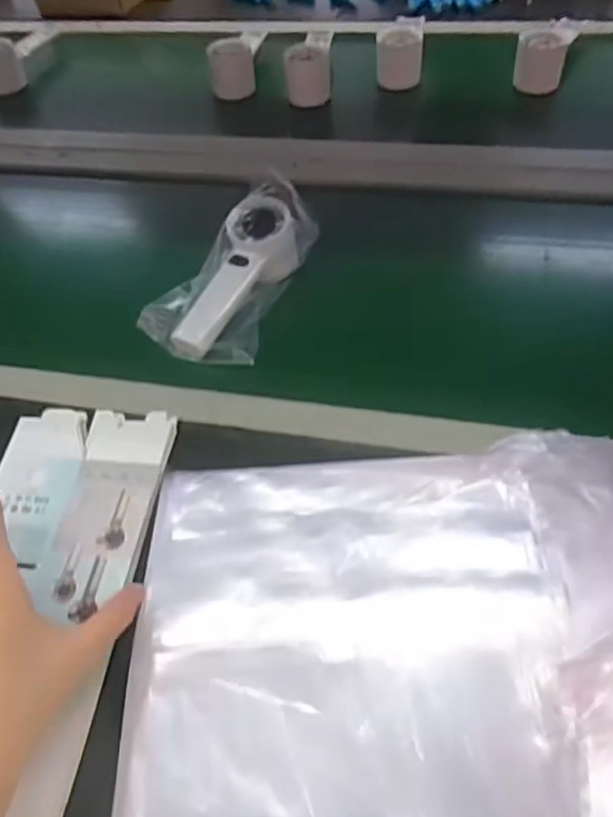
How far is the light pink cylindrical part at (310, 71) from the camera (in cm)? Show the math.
Edge pixels: (305, 42), (305, 108)
Physical size ≈ 8.4 cm
Size in the image = 108 − 42 = 66 px
Focal length ≈ 640 px
Distance = focal length × physical size / size in the image = 640 × 8.4 / 66 = 81.5 cm
